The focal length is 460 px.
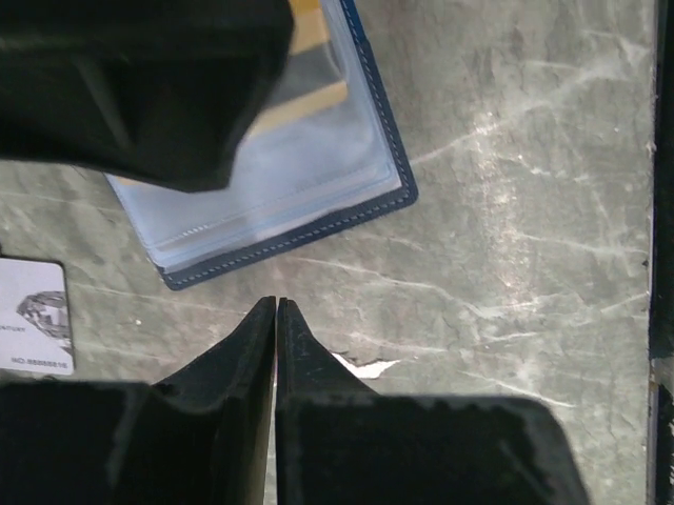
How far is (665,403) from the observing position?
20.9 cm

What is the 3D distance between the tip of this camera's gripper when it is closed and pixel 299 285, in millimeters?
36

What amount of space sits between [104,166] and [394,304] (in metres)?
0.126

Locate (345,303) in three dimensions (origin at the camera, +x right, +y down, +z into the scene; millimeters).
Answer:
(3, 21, 186)

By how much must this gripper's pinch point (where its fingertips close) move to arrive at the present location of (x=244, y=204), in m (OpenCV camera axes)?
(-0.013, -0.036, 0.013)

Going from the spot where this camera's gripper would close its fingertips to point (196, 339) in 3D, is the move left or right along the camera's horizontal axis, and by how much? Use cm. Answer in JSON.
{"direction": "left", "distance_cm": 4.1}

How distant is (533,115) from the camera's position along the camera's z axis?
164 millimetres

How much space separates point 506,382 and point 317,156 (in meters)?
0.128

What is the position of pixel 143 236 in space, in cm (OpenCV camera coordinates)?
(-7.1, -0.6, 16.1)

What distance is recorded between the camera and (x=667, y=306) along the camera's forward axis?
19.2 centimetres

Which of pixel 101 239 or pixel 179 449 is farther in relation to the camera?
pixel 101 239

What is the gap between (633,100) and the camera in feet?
0.536

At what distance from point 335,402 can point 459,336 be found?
0.557ft

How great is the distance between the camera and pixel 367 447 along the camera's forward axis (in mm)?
32

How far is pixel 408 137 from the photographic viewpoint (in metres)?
0.164

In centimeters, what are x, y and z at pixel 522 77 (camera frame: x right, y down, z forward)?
(6.2, -5.9, 15.9)

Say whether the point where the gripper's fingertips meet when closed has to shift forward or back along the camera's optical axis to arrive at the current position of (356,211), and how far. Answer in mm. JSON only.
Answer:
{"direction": "forward", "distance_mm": 19}

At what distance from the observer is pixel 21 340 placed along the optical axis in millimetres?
186

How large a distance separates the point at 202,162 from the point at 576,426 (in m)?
0.202

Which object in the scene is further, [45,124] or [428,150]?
[428,150]

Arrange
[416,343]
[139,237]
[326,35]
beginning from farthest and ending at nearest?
1. [416,343]
2. [139,237]
3. [326,35]

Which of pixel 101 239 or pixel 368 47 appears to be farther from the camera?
pixel 101 239

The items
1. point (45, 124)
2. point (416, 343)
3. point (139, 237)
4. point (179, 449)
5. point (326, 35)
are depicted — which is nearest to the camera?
point (179, 449)

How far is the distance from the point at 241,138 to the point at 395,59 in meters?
0.084

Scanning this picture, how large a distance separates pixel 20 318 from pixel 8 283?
1.6 cm

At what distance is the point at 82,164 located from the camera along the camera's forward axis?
90 mm

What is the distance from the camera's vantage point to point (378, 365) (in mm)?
197
